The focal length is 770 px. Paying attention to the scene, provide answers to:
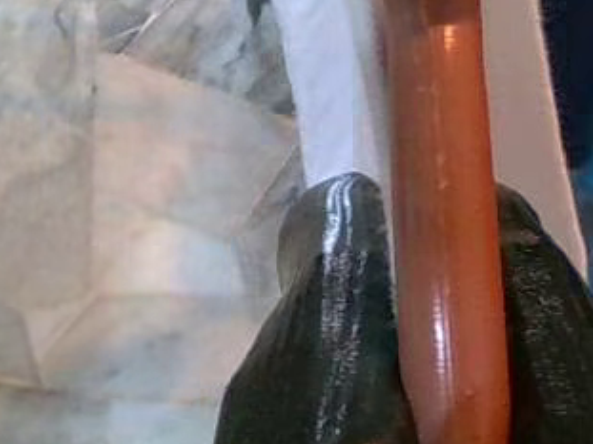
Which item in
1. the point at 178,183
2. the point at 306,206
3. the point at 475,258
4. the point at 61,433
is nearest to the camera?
the point at 475,258

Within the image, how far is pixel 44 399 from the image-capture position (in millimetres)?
840

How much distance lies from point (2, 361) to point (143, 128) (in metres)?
0.344

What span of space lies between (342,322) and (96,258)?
0.898m

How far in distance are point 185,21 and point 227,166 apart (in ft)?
0.952

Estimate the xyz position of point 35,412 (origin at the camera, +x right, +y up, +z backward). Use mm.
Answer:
(-271, -199, -833)

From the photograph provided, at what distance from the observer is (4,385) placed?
0.852m

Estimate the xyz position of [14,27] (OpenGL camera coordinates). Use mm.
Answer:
(-417, 290, -1167)

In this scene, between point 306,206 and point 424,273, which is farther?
point 306,206

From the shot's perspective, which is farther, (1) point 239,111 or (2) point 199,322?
(1) point 239,111

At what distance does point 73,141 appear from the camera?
1.032m

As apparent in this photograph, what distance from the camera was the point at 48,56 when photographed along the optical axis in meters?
1.126

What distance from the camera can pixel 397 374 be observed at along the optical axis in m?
0.060

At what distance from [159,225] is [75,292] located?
0.123m

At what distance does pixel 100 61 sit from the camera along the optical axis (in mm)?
1116

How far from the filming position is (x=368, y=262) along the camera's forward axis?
70 mm

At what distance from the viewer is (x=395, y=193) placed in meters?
0.063

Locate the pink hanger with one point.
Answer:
(431, 94)
